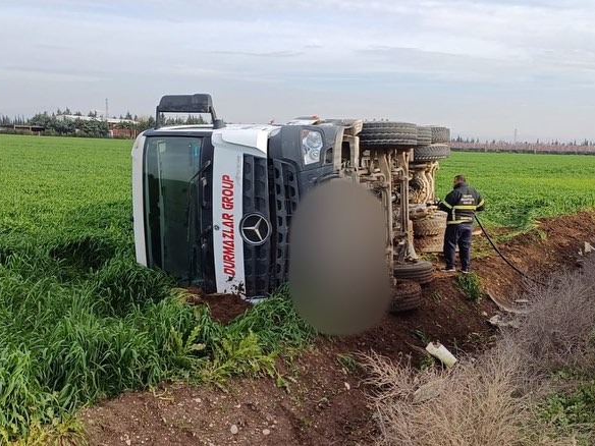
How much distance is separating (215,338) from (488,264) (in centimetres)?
618

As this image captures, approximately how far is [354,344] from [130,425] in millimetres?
2544

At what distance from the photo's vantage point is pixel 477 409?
4195mm

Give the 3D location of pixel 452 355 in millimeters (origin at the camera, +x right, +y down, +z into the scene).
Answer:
(1514, 1296, 6633)

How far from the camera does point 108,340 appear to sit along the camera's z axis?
4.83 meters

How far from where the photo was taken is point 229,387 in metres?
5.04

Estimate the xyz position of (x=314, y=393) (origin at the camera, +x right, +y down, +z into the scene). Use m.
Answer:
(0.13, 1.36, 5.47)

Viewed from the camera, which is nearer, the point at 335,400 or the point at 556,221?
the point at 335,400

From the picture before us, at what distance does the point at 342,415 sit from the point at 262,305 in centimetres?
121

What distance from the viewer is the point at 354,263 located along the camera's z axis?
248 inches

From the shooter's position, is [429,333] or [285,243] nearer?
[285,243]

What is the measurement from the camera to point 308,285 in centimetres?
617

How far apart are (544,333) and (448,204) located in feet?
11.2

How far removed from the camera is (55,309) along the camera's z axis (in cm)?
621

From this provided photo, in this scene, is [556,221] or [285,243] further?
[556,221]

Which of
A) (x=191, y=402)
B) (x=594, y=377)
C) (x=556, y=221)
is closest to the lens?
(x=191, y=402)

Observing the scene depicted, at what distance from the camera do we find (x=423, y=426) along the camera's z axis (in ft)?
13.7

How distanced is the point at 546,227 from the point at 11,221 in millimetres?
10274

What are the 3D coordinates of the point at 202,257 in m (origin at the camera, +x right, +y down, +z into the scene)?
(-0.90, 0.32, 6.59)

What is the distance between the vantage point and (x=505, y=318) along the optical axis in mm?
8439

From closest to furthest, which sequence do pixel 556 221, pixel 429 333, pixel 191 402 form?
pixel 191 402
pixel 429 333
pixel 556 221

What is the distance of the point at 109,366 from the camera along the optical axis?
4699mm

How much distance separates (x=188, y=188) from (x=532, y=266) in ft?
22.4
